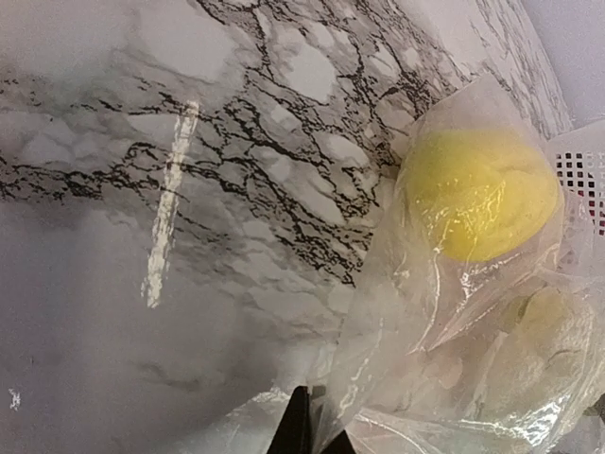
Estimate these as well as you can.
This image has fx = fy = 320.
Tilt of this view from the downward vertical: 35°
